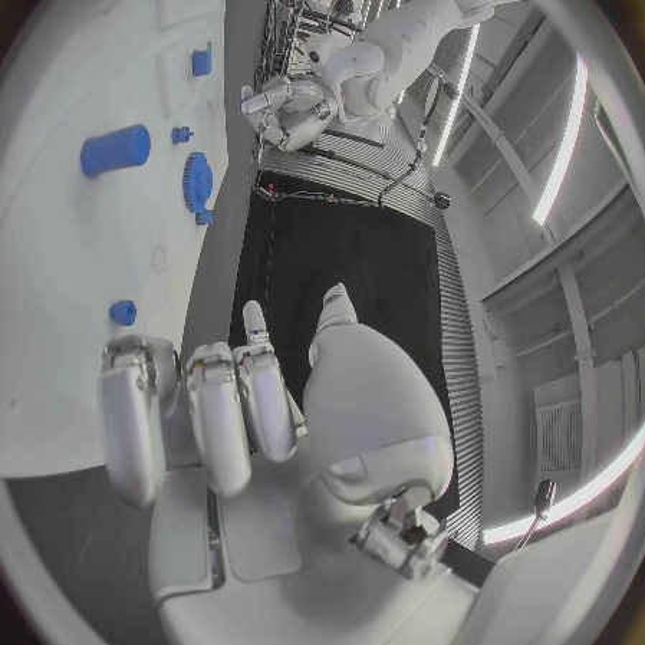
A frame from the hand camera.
Between the spot at (463, 196) and the spot at (410, 308), the greater distance from the camera belongs to the spot at (463, 196).
The spot at (430, 239) lies at roughly 46 inches from the camera.
In this image, the depth of the spot at (282, 300) is roughly 33 inches.
The distance from the camera to the spot at (415, 204) minus the distance to the spot at (144, 250) comes out to 43 inches.
The real-world distance between the spot at (356, 262) and the spot at (410, 308) is approximately 15 inches.
The range from the camera to the spot at (356, 262) is 38 inches.
